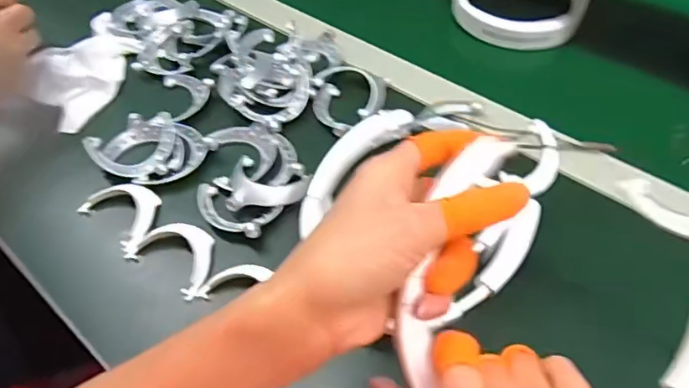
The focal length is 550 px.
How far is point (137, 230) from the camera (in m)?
0.452
